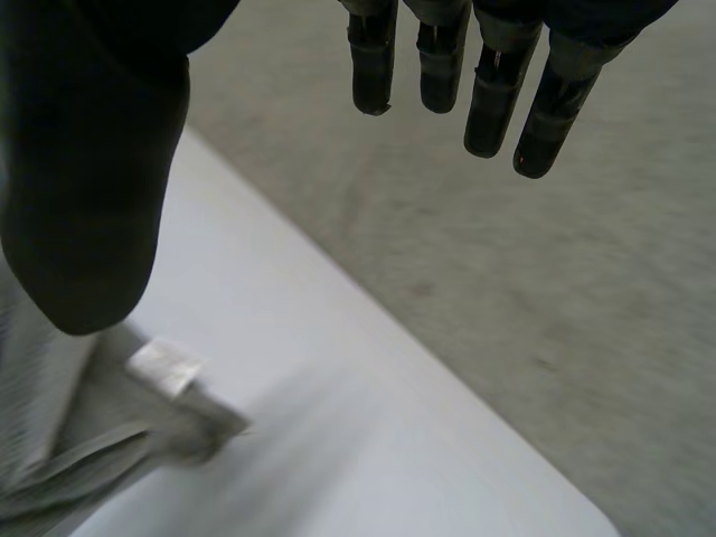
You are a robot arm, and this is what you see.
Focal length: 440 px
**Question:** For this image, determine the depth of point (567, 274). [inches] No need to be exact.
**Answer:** 24

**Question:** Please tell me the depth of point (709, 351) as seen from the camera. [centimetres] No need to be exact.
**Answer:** 55

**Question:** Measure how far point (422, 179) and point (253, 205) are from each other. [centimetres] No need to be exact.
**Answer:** 29

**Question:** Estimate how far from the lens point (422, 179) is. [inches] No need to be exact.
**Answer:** 27

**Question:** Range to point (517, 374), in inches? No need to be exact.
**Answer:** 26

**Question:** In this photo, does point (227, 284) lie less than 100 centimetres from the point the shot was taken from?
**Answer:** yes

